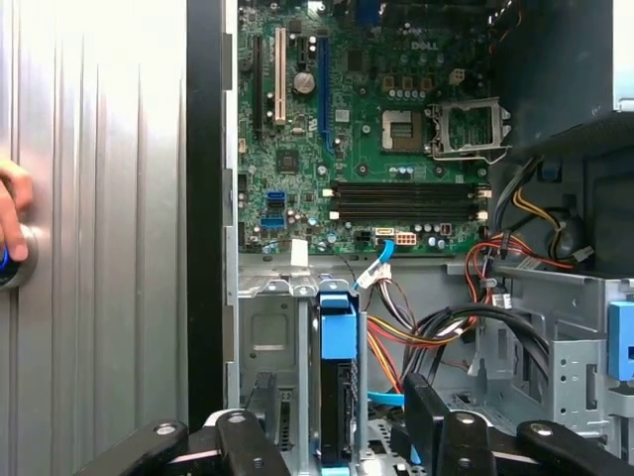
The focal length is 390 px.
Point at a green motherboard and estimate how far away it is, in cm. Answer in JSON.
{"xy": [342, 94], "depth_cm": 38.0}
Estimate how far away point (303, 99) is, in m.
0.378
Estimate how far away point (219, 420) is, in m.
0.104
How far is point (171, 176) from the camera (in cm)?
38.8
